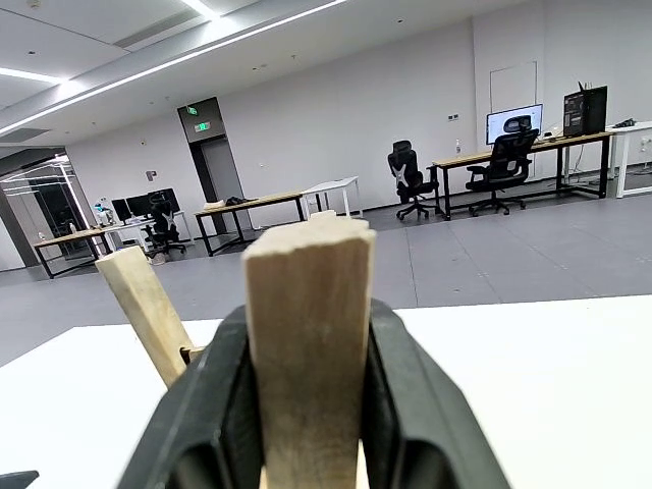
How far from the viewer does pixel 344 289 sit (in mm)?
61

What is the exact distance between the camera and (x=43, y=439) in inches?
15.58

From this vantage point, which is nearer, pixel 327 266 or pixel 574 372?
pixel 327 266

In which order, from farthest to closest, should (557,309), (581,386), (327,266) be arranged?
1. (557,309)
2. (581,386)
3. (327,266)

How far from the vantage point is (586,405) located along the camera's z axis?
0.275 m

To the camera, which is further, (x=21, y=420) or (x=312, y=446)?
(x=21, y=420)

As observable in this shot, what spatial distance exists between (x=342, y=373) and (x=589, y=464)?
290mm

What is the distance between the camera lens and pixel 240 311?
0.079 meters

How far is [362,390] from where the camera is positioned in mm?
68

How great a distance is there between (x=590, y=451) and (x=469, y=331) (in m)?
0.178

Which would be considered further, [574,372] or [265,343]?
[574,372]

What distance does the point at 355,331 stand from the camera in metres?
0.063

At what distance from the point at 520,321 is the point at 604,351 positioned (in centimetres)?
9.0

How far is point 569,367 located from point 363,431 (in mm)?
353

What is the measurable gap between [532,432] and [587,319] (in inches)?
7.52

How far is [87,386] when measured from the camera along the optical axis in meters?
0.493

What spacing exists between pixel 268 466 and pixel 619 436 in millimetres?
317

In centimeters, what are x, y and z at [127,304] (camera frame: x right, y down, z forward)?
(-11.4, 2.0, 18.2)

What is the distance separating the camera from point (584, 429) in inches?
10.13

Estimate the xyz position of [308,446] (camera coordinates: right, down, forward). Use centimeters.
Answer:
(-0.3, 4.1, 7.2)

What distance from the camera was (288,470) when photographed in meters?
0.075

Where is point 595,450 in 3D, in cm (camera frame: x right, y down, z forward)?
(21.7, 14.3, 24.0)

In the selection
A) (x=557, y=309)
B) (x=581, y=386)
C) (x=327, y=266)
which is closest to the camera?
(x=327, y=266)
